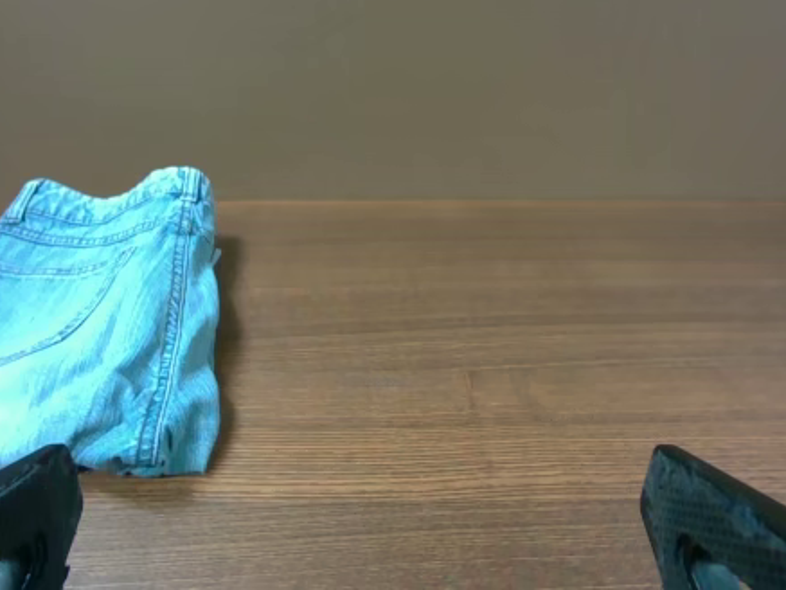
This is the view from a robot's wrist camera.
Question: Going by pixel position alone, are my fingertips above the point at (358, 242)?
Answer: no

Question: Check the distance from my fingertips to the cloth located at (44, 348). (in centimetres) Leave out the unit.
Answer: 31.2

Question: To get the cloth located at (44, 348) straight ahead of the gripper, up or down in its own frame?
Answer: down

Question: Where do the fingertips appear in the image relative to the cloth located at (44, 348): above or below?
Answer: below

